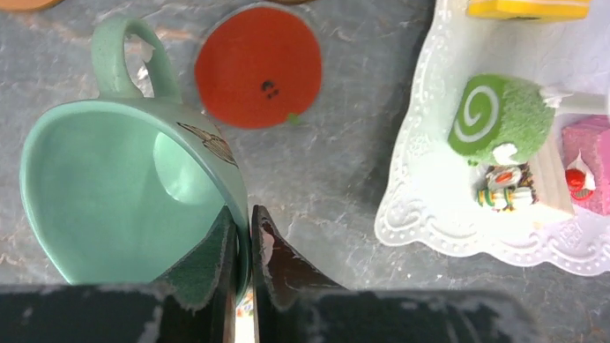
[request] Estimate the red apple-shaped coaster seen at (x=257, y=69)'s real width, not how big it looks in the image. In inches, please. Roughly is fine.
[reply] approx. 3in
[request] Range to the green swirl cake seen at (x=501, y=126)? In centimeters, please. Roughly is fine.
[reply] approx. 23cm
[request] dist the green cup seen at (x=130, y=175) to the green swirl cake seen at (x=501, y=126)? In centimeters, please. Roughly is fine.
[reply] approx. 22cm
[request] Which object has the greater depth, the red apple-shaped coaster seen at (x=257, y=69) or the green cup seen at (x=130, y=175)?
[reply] the red apple-shaped coaster
